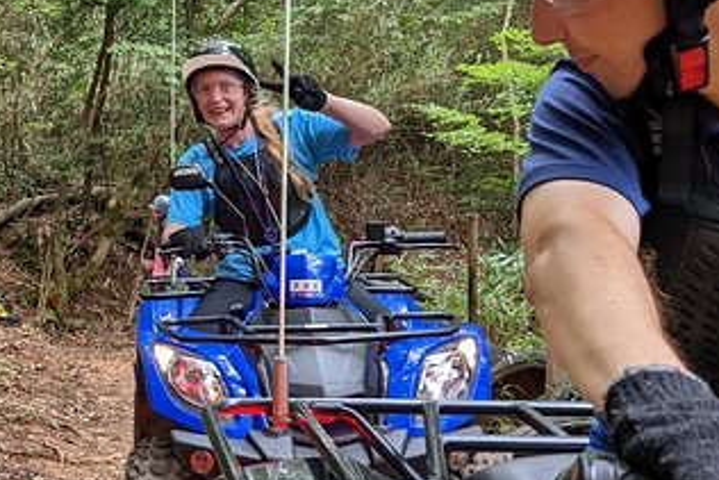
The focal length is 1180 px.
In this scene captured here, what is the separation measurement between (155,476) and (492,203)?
12.6 meters

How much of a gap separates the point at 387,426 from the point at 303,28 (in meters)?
11.2

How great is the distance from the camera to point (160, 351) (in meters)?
3.90

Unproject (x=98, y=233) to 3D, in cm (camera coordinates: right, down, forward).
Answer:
(-335, -8, 1491)

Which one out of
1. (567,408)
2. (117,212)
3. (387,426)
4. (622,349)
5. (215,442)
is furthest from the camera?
(117,212)

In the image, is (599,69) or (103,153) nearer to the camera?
(599,69)

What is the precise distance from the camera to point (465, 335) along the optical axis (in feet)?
13.4

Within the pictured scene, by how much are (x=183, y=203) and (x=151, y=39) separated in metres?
9.08

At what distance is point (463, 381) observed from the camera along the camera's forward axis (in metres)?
4.01

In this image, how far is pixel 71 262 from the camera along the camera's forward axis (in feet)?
49.4

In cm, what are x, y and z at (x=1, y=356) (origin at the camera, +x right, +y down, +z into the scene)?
(-301, 98, 965)

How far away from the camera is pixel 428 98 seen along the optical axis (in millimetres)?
15373

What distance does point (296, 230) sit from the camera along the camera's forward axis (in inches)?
195

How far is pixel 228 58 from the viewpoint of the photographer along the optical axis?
476cm

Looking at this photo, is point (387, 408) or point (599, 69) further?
point (387, 408)

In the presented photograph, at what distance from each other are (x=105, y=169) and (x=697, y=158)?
14.1 m

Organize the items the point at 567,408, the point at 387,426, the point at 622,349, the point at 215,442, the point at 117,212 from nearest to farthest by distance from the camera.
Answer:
the point at 622,349 → the point at 215,442 → the point at 567,408 → the point at 387,426 → the point at 117,212

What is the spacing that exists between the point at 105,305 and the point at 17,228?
208 cm

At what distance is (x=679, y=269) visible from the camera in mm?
1654

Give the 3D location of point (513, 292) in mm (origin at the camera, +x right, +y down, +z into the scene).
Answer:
(1198, 412, 9573)

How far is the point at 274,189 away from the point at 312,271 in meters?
0.75

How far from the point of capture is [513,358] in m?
5.98

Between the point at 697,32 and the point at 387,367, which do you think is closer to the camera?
the point at 697,32
